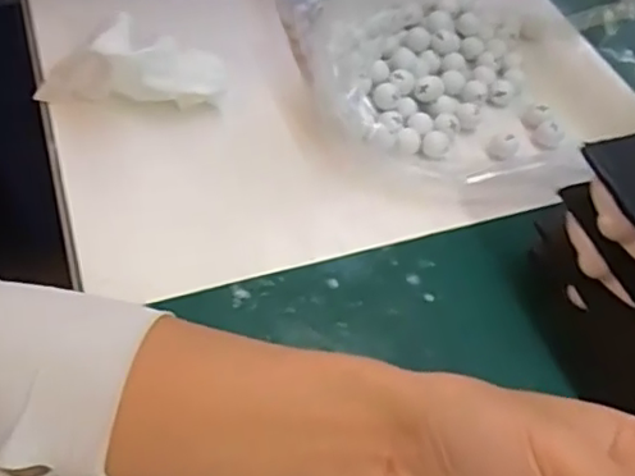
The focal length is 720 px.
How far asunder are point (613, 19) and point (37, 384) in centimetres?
47.1

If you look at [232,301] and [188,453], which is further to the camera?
[232,301]

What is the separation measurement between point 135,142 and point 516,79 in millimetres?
256

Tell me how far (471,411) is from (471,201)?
0.198 metres

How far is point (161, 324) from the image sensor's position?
0.299 m

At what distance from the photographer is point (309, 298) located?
14.70 inches

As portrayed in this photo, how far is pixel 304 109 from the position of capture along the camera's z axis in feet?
1.434

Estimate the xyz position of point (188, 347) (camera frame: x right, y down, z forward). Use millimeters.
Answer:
(-51, 43, 293)

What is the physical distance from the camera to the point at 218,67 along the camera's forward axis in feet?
1.440

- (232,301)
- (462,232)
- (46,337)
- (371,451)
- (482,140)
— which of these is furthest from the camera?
(482,140)

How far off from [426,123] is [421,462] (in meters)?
0.242

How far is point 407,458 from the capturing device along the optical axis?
0.258m

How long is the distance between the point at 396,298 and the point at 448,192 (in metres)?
0.079

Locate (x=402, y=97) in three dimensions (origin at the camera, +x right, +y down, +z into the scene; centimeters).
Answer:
(5.3, -8.7, 44.6)

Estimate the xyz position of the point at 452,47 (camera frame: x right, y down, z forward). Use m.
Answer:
(0.093, -0.130, 0.488)

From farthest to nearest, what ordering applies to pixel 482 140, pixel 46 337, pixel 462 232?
pixel 482 140, pixel 462 232, pixel 46 337

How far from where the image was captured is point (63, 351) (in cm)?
29.0

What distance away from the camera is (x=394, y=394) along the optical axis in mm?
262

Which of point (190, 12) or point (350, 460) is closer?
point (350, 460)

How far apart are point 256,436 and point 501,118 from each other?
0.296 meters

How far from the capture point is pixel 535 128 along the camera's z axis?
46.5cm

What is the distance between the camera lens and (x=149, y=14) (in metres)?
0.496
